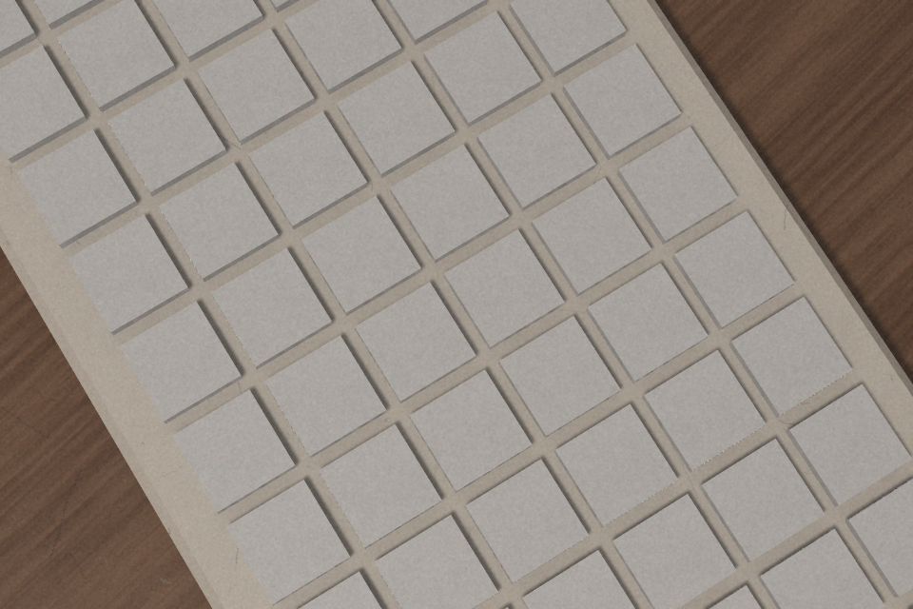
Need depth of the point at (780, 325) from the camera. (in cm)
33.4 cm.
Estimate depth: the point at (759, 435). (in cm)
Roughly 33.3 cm.
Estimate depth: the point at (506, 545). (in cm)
32.4 cm, roughly.
